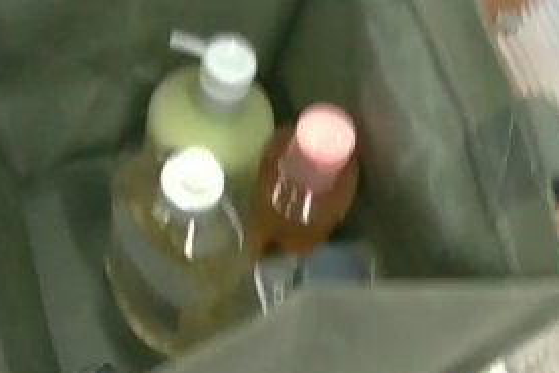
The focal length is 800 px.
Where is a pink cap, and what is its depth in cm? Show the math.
Pixel: (321, 148)
Opposite edges: (306, 187), (336, 107)
Size in pixels = sqrt((336 - 306)^2 + (187 - 107)^2) = 85 px
True size ≈ 4.2 cm
Distance from the camera = focal length * true size / size in pixels = 800 * 4.2 / 85 = 39.5 cm
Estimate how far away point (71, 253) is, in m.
0.53
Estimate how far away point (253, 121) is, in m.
0.47
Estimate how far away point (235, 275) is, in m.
0.42
